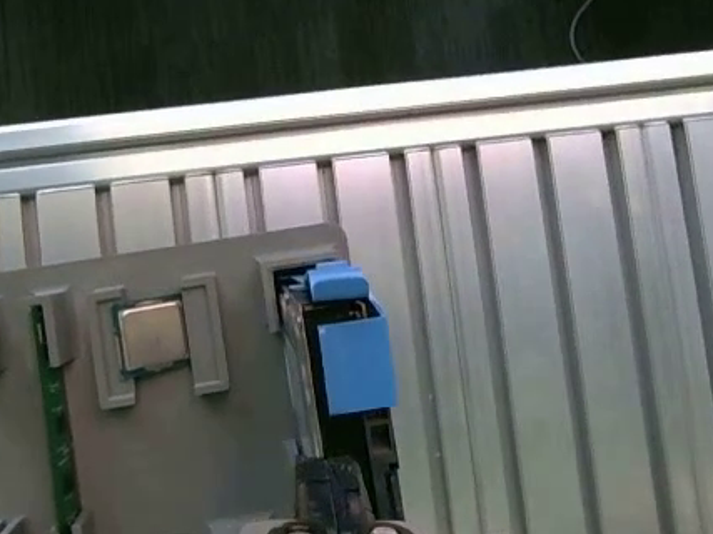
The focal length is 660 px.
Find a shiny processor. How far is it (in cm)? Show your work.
Pixel: (151, 332)
Endpoints: (147, 301), (157, 368)
Apparent size = √((157 − 147)² + (368 − 301)²) = 68 px
Real size ≈ 3.4 cm
Depth = focal length × real size / apparent size = 660 × 3.4 / 68 = 33.0 cm
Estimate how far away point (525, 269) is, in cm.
35.4
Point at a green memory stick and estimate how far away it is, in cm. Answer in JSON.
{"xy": [52, 411], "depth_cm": 31.3}
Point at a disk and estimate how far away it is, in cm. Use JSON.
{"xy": [346, 352], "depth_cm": 19.1}
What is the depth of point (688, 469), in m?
0.35
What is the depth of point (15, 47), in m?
1.14
